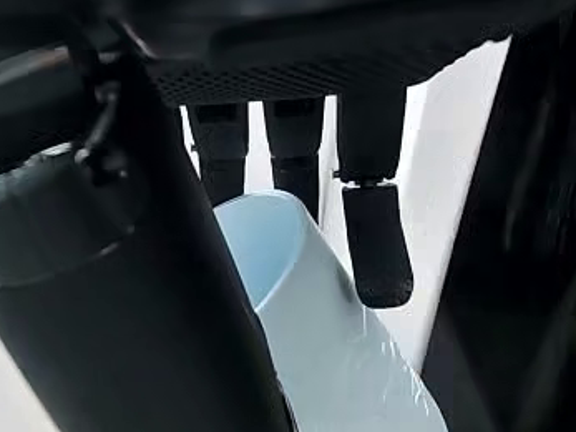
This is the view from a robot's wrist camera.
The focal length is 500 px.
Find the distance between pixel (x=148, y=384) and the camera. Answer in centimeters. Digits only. 6.4
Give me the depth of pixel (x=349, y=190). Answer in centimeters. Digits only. 15.5
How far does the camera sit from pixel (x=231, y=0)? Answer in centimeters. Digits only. 5.1
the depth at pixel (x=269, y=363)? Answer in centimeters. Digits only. 7.7
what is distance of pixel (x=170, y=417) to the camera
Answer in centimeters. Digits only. 6.7
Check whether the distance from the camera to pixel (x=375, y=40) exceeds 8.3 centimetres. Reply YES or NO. NO.
